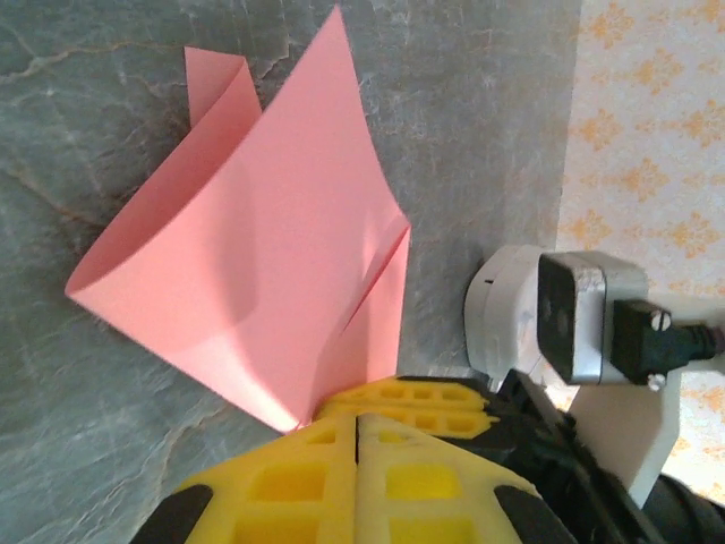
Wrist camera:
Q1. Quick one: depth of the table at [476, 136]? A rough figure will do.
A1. Estimated at 30 cm.

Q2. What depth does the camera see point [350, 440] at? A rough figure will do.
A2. I'd say 8 cm.

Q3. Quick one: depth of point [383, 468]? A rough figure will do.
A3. Around 7 cm.

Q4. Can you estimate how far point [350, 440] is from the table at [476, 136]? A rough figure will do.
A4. Somewhere around 27 cm.

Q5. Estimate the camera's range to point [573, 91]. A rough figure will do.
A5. That's 64 cm.

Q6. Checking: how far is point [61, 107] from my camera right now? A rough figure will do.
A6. Roughly 9 cm.

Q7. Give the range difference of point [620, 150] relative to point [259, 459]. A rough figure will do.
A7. Point [620, 150] is farther by 54 cm.

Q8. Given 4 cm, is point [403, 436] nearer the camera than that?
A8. no

